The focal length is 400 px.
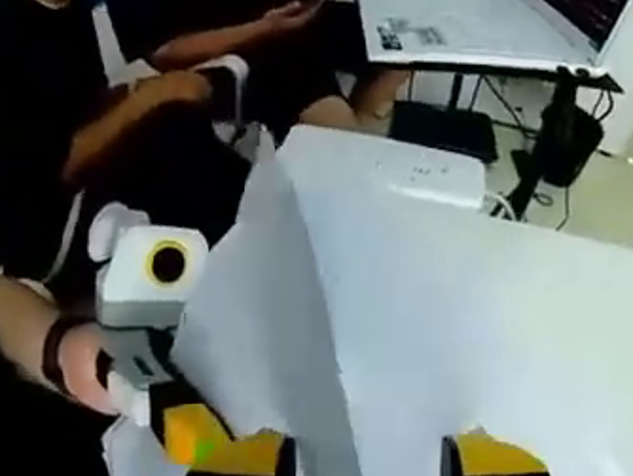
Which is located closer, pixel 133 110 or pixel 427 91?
pixel 133 110

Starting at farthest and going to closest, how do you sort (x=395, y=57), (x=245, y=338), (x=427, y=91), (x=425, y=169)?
(x=427, y=91), (x=425, y=169), (x=395, y=57), (x=245, y=338)

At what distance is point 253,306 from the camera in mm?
172

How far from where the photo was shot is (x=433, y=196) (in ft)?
1.299

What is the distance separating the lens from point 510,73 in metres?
0.332

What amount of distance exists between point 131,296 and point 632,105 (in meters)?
1.994

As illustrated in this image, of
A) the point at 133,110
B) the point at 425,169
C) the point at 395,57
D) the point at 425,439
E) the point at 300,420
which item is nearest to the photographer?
the point at 300,420

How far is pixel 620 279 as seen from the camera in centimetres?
32.4

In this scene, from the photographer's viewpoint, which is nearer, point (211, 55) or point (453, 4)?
point (453, 4)

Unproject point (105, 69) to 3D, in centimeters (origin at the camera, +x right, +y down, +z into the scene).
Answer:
(-56.5, -44.1, 87.6)

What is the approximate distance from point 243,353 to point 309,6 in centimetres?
95.9

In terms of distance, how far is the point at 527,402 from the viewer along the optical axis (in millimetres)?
262

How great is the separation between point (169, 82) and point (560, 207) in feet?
4.822

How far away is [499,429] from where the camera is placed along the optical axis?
252 mm

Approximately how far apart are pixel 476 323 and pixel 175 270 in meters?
0.239

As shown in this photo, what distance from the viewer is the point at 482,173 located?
0.407 m

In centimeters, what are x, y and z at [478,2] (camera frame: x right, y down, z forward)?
(19.8, -31.0, 42.2)

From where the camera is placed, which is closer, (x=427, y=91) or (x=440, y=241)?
(x=440, y=241)

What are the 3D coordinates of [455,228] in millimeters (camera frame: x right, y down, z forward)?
(135, -10, 373)

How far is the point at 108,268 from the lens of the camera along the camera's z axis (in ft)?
0.715

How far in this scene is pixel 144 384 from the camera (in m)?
0.175

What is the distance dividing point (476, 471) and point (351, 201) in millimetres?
330

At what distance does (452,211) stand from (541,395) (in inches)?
7.89
